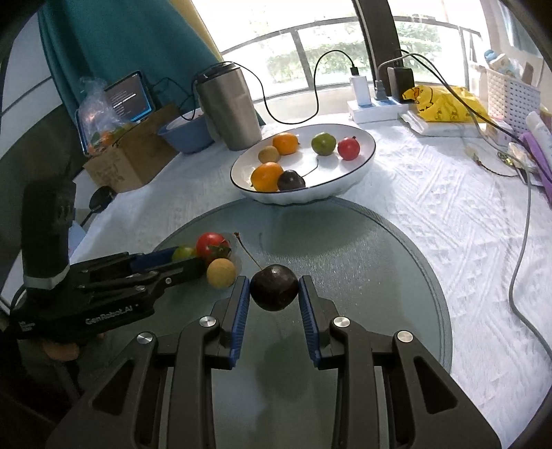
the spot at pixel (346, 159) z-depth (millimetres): 231
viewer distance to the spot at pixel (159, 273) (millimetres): 140
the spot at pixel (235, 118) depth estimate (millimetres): 337
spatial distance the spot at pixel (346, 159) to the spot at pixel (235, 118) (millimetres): 216
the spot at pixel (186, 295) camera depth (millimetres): 177
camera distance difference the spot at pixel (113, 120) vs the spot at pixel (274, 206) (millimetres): 129
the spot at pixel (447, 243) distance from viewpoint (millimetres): 126
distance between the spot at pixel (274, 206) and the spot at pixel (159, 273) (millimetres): 135
